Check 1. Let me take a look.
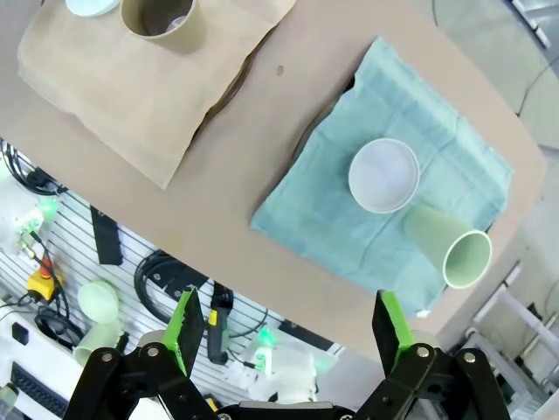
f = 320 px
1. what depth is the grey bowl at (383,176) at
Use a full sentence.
The range from the camera to the grey bowl at (383,176) is 48.3 cm.
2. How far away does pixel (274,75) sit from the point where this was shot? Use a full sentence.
The estimated depth of pixel (274,75) from the camera is 45.0 cm.
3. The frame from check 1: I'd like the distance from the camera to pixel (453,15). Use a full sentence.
From the lens, pixel (453,15) is about 121.3 cm away.
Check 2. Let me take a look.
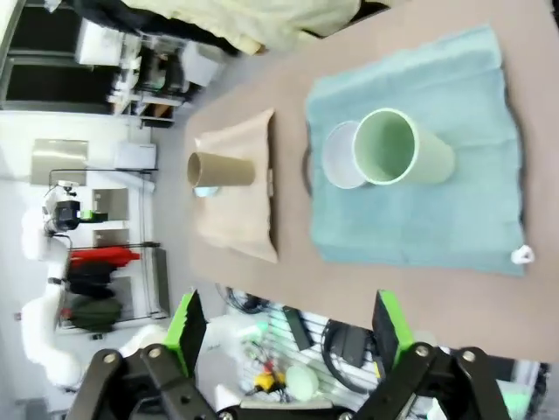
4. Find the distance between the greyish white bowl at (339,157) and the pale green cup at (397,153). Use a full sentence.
A straight line from the greyish white bowl at (339,157) to the pale green cup at (397,153) would be 14.5 cm long.
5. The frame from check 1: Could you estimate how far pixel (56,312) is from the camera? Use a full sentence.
The image puts pixel (56,312) at a depth of 66.6 cm.
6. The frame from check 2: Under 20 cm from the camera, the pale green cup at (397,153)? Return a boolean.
False
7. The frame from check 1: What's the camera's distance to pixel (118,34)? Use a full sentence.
Relative to the camera, pixel (118,34) sits at a depth of 39.7 cm.
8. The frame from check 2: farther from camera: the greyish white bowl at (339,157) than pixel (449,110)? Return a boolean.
True
